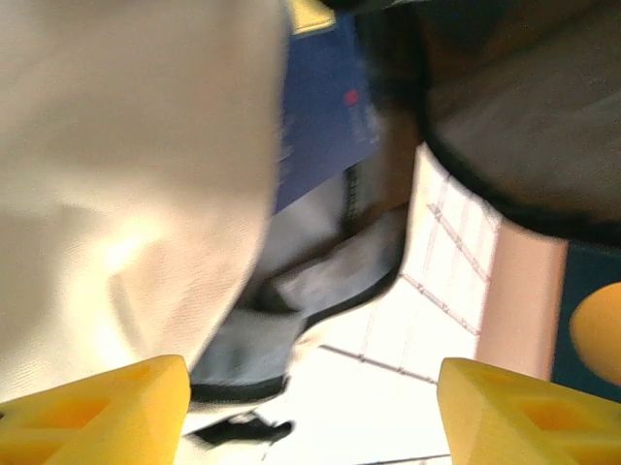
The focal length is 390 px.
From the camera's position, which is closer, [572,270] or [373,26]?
[373,26]

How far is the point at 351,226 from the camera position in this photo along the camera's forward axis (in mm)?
284

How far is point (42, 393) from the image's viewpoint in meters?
0.071

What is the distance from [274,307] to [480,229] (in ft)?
1.759

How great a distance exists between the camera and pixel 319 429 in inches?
12.75

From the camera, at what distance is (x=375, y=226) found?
11.59 inches

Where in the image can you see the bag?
[125,193]

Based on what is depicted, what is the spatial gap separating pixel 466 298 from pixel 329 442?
0.374 meters

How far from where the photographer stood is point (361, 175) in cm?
29.0

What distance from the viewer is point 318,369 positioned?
317mm

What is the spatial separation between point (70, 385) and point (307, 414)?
0.870ft

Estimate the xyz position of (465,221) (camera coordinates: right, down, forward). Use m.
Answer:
(0.239, -0.020, 0.584)

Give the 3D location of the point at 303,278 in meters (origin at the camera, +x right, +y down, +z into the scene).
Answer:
(-0.003, 0.027, 0.236)

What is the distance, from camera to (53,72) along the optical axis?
139mm

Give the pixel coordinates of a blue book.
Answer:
(325,117)

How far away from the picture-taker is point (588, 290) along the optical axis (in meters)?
0.667

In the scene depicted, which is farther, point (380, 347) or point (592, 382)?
point (592, 382)

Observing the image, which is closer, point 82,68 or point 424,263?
point 82,68

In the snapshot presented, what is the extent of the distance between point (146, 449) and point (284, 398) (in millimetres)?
228
